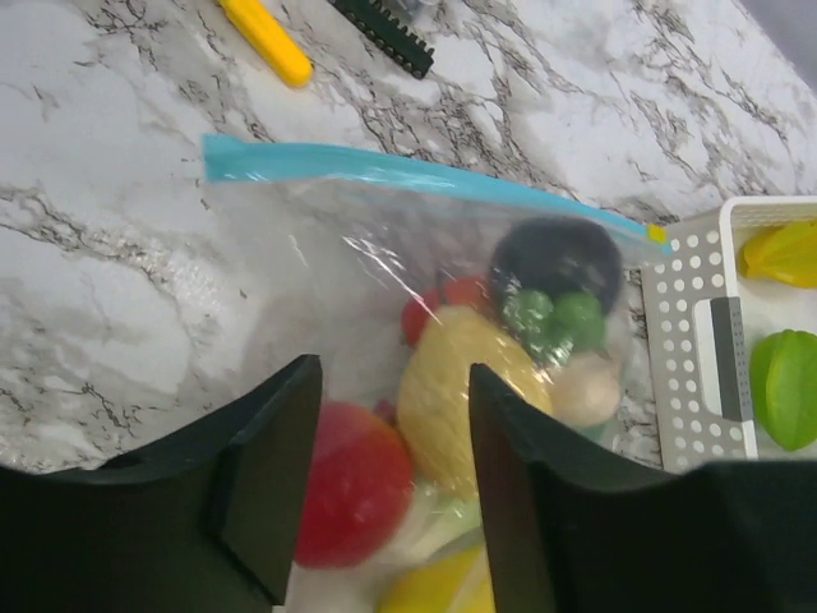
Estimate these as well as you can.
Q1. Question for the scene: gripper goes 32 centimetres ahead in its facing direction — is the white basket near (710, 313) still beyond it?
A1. nope

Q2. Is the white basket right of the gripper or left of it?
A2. Right, judging by the image.

